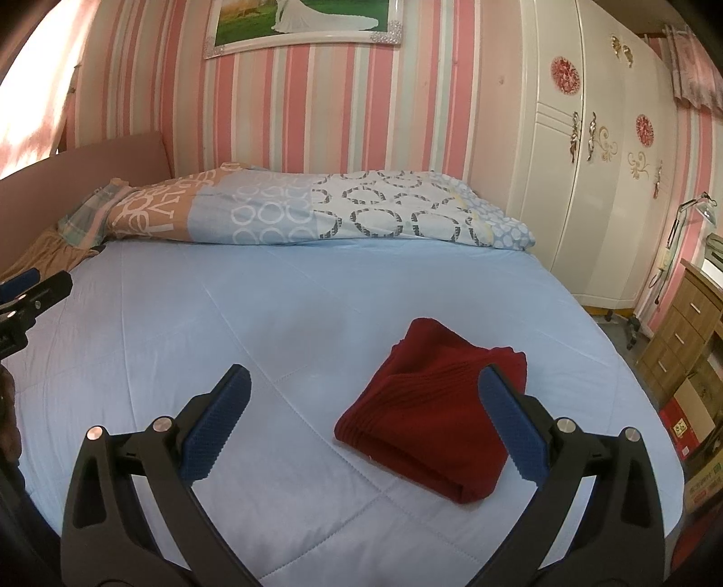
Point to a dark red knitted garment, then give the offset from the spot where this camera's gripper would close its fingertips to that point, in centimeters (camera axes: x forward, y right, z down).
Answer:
[434,416], offset (17.3, 8.6, 11.6)

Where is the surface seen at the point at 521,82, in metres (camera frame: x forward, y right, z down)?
(0.863, 0.741, -0.960)

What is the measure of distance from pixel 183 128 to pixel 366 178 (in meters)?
1.50

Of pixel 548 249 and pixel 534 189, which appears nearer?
pixel 534 189

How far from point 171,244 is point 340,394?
91.0cm

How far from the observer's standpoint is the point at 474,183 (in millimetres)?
1582

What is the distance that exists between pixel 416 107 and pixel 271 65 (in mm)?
990

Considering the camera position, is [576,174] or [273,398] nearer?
[273,398]

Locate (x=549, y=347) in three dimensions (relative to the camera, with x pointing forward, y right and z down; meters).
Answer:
(0.493, 0.404, 0.126)

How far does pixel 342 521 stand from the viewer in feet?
0.76

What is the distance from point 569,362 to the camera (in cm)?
44.9

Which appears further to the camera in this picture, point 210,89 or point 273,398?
point 210,89

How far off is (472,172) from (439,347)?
1571mm

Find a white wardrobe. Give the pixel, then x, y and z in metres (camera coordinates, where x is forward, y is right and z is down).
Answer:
(588, 181), at (1.038, 1.208, -0.575)

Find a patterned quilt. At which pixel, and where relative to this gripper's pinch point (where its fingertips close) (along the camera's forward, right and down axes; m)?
(316, 212), offset (0.749, -0.148, -0.285)

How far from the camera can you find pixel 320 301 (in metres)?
0.62

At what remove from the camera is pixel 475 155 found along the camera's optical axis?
59.97 inches

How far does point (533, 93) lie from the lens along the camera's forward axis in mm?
873

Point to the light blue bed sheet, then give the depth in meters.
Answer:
[226, 325], 0.520 meters

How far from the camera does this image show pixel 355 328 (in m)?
0.55

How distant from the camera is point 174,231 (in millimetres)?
862
